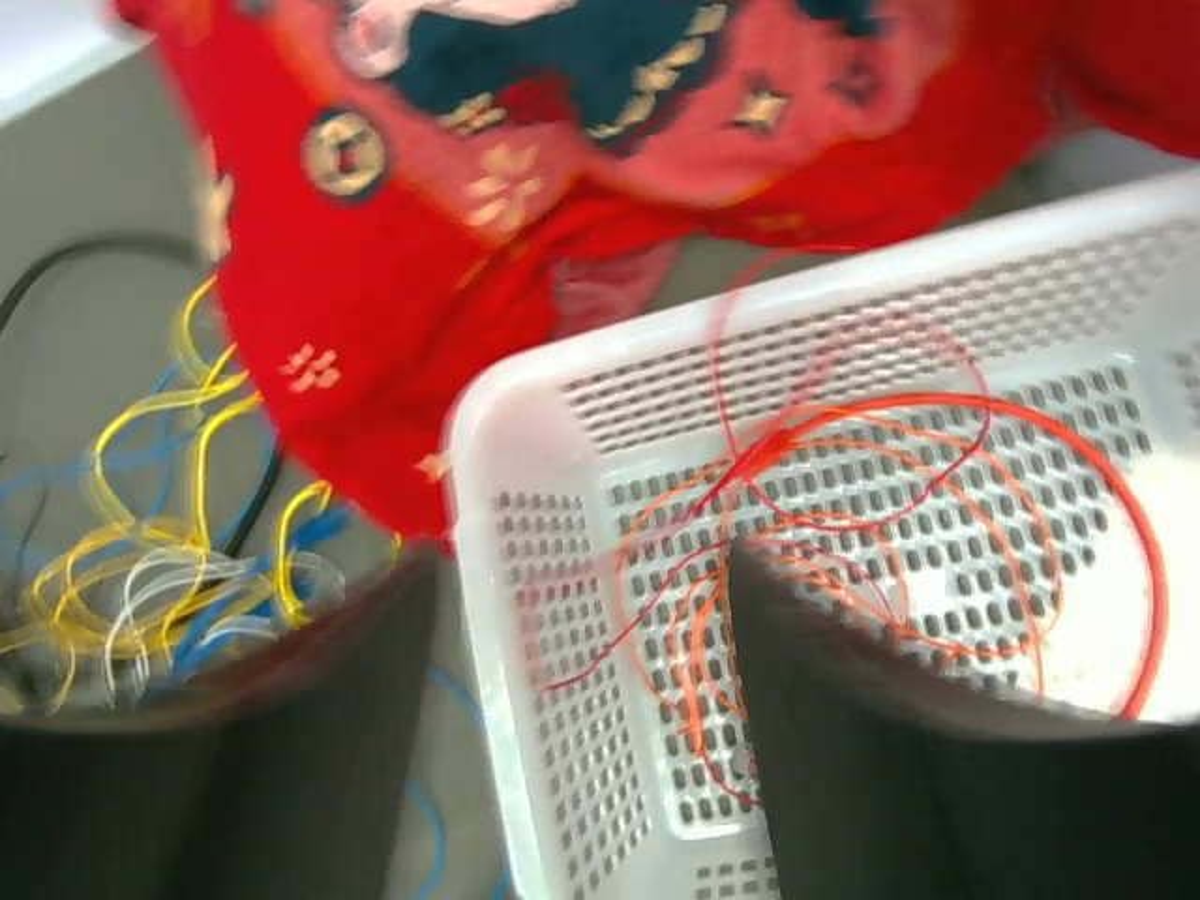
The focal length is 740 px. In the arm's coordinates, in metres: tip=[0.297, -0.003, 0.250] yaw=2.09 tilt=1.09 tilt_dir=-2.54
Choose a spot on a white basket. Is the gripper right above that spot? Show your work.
White basket: pixel (1073, 300)
Going straight down, the gripper lands at: (657, 591)
Gap right in the image ≈ 0.183 m
Gap up in the image ≈ 0.118 m
Image right, in the arm's axes = (cos(yaw), sin(yaw)) = (cos(2.09), sin(2.09)) = (-0.496, 0.868)
Image up, in the arm's axes = (-sin(yaw), cos(yaw)) = (-0.868, -0.496)
Move = gap right × image right + gap up × image up = 0.183 × (-0.496, 0.868) + 0.118 × (-0.868, -0.496) = (-0.193, 0.100) m
Target = tip + move = (0.297, -0.003) + (-0.193, 0.100) = (0.104, 0.097) m
Length of the move = √((-0.193)² + 0.100²) = 0.217 m
Lined up (within 0.02 m)? 0.217 ≥ 0.02, so no
